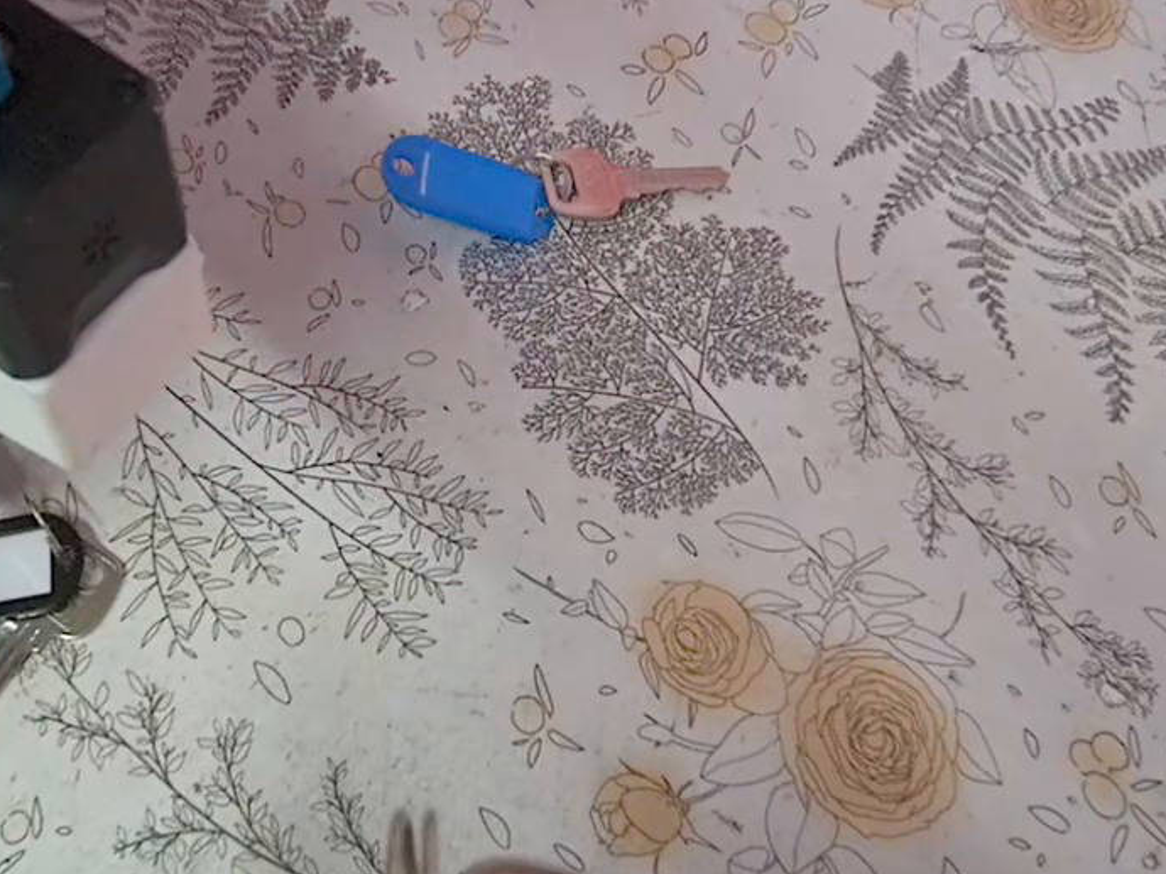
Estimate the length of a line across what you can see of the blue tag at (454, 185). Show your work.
Actual span ≈ 4.7 cm
Opposite edges: (382, 161), (552, 218)
Span in the image = √((552 − 382)² + (218 − 161)²) = 179 px
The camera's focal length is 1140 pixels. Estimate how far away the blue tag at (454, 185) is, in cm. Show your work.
Distance = focal length × actual span / span in the image = 1140 × 4.7 / 179 = 29.9 cm
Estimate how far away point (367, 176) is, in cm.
31.2
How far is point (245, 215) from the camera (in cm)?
30.5
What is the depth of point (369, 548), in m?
0.27
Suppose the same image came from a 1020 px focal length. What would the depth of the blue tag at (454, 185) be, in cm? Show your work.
Distance = focal length × actual span / span in the image = 1020 × 4.7 / 179 = 26.8 cm
